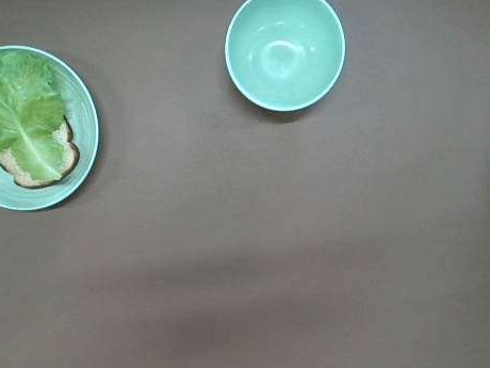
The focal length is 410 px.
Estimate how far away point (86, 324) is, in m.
0.568
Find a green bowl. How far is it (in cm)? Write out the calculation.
Pixel: (284, 42)
Endpoints: (225, 48), (344, 48)
Apparent size = 344 - 225 = 119 px
Physical size ≈ 13.6 cm
Distance = focal length · physical size / apparent size = 410 · 13.6 / 119 = 46.9 cm
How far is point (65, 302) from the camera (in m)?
0.565
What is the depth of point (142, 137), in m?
0.531
